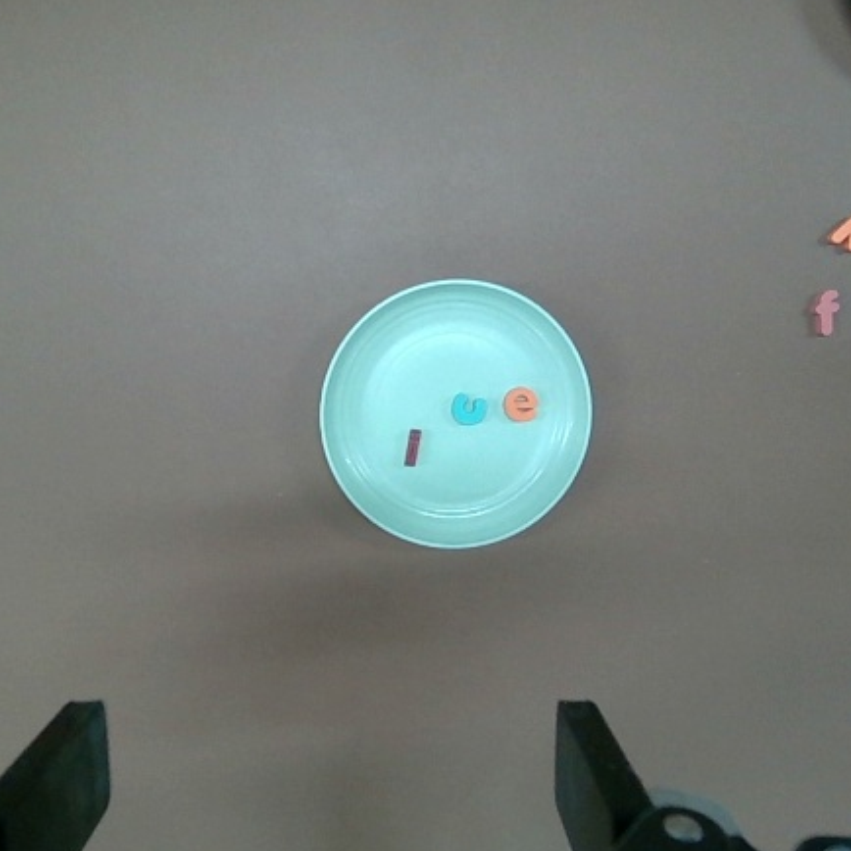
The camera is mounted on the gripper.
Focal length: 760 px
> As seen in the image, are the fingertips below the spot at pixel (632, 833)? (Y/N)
N.
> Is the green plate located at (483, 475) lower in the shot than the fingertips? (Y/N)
N.
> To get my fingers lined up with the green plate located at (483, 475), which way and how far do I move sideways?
Best guess: 8.6 centimetres right.
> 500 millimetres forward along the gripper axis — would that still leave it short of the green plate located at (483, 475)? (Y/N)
N
